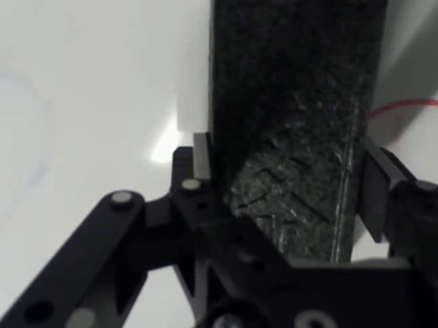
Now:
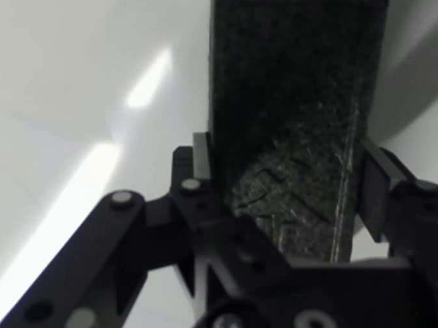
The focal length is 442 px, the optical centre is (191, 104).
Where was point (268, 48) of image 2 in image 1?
moved
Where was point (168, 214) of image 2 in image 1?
on the gripper
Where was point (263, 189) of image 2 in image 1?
moved
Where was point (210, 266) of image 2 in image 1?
on the gripper
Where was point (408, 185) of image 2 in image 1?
on the gripper
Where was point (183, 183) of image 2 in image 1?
on the gripper
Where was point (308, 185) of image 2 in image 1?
moved
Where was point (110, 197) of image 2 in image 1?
on the gripper
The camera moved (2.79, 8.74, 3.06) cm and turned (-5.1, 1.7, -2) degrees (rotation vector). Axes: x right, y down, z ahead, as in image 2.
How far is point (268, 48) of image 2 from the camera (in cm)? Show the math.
In image 1: it moved, so can't triangulate
Estimated depth ≈ 13.3 cm
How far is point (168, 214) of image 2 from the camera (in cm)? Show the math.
In image 1: it moves with the camera, so can't triangulate
Estimated depth ≈ 12.1 cm
